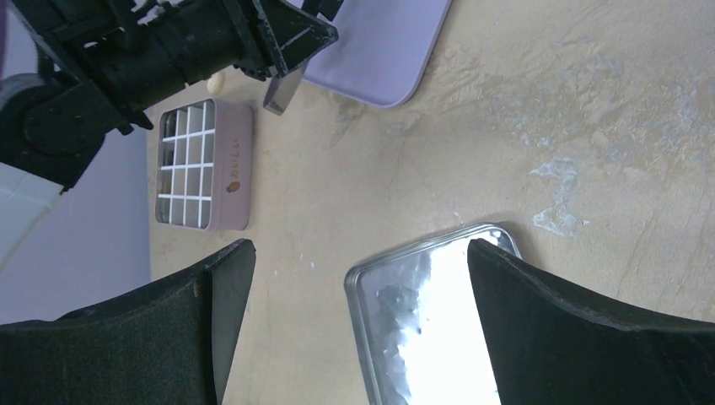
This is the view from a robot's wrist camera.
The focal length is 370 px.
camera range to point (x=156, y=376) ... 7.9 centimeters
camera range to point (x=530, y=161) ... 28.5 centimeters
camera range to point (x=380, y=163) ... 37.7 centimeters
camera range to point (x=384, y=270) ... 36.4 centimeters
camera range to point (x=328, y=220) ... 42.3 centimeters
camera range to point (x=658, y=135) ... 23.5 centimeters
